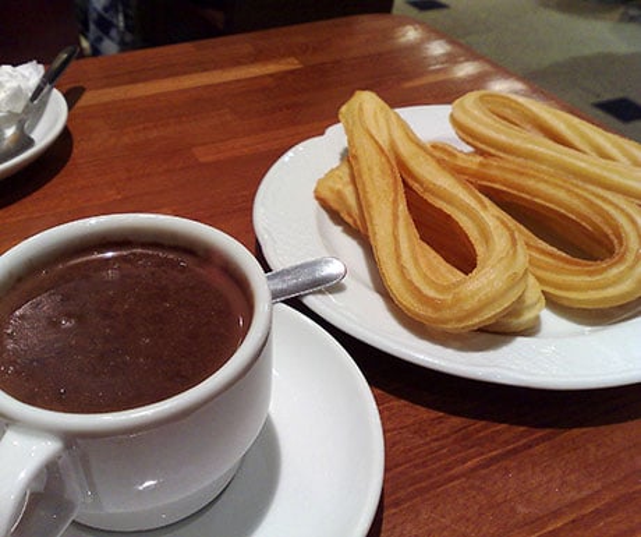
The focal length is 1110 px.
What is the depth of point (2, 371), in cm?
33.9
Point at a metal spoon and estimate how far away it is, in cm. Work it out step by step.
Position in the image: (305, 278)
Edges: (269, 288), (344, 265)
Size in pixels = √((344 − 269)² + (288 − 265)²) = 78 px
True size ≈ 3.1 cm
Distance = focal length × true size / size in pixels = 1110 × 3.1 / 78 = 44.1 cm
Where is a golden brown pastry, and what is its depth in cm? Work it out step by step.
Position in the image: (402, 237)
Edges: (340, 112), (516, 329)
Size in pixels = √((516 − 340)² + (329 − 112)²) = 279 px
True size ≈ 12.0 cm
Distance = focal length × true size / size in pixels = 1110 × 12.0 / 279 = 47.7 cm
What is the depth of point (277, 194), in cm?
52.1
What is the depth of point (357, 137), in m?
0.526
